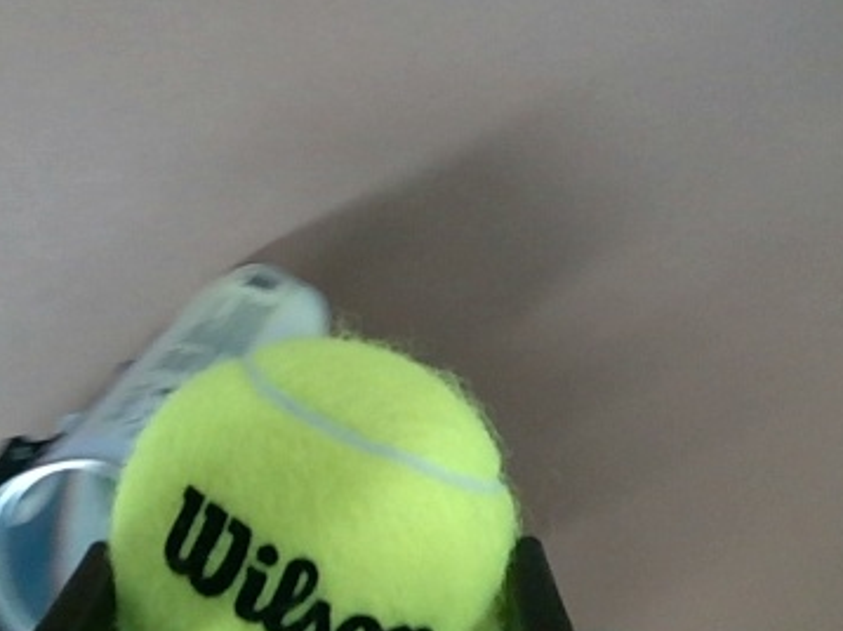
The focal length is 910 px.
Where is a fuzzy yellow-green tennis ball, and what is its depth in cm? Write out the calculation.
Pixel: (314, 509)
Opposite edges: (111, 533), (503, 586)
Size in the image = √((503 − 111)² + (586 − 533)²) = 396 px
Actual size ≈ 5.8 cm
Depth = focal length × actual size / size in the image = 910 × 5.8 / 396 = 13.3 cm
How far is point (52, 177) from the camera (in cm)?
45.2
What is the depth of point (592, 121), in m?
0.418
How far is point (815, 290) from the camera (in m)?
0.429
